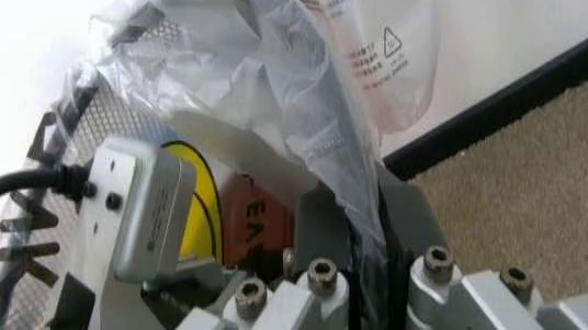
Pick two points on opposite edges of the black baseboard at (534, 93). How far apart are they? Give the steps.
Physical size ≈ 4.3 cm
Edges: (524, 75), (541, 104)
Size in the image = √((541 - 524)² + (104 - 75)²) = 34 px
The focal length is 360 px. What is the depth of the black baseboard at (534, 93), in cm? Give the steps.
Depth = focal length · physical size / size in the image = 360 · 4.3 / 34 = 45.5 cm
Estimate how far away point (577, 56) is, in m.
0.454
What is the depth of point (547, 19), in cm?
43.0
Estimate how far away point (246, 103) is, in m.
0.125
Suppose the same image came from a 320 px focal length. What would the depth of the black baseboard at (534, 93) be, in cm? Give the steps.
Depth = focal length · physical size / size in the image = 320 · 4.3 / 34 = 40.5 cm
